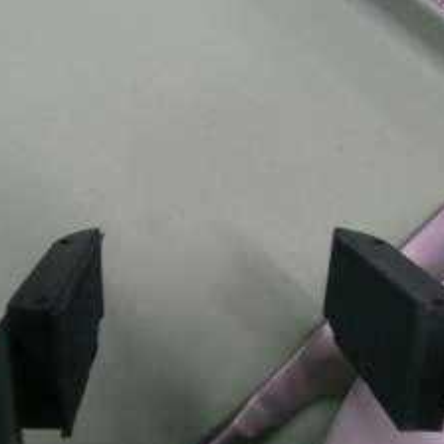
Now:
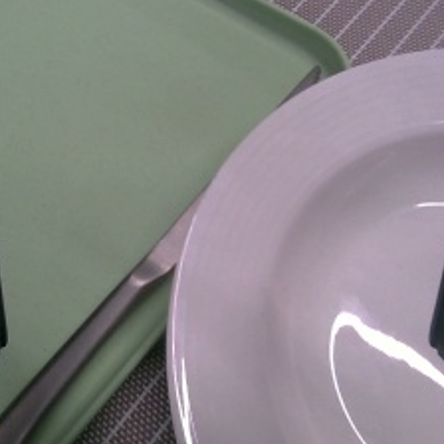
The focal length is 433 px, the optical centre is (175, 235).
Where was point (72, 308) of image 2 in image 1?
[154, 440]
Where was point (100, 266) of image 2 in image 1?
[191, 391]
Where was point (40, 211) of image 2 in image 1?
[120, 302]
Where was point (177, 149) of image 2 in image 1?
[303, 239]
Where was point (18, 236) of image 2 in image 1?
hidden
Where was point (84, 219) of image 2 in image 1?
[174, 322]
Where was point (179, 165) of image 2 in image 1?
[303, 263]
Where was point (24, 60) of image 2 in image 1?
[106, 78]
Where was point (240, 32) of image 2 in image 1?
[410, 64]
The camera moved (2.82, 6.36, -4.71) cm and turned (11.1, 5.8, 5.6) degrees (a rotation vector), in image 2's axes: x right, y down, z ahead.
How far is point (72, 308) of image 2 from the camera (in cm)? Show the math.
Match in image 1: (154, 440)
Lens distortion: small
With the camera's turn undone = (154, 440) rotated by (-11.1, -5.8, -5.6) degrees = (132, 561)
Parallax in y = 561 - 308 = 253 px
Pixels from centre = 561 - 235 = 326 px
Depth = (focal length * move down - pixels from centre * move ahead) / parallax = (433 * 6.36 - 326 * (-4.71)) / 253 = (2753.88 - (-1535.46)) / 253 = 4289.34 / 253 = 17.0 cm
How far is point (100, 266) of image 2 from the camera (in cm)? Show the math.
Match in image 1: (191, 391)
Lens distortion: small
With the camera's turn undone = (191, 391) rotated by (-11.1, -5.8, -5.6) degrees = (167, 494)
Parallax in y = 494 - 266 = 228 px
Pixels from centre = 494 - 235 = 259 px
Depth = (focal length * move down - pixels from centre * move ahead) / parallax = (433 * 6.36 - 259 * (-4.71)) / 228 = (2753.88 - (-1219.89)) / 228 = 3973.77 / 228 = 17.4 cm
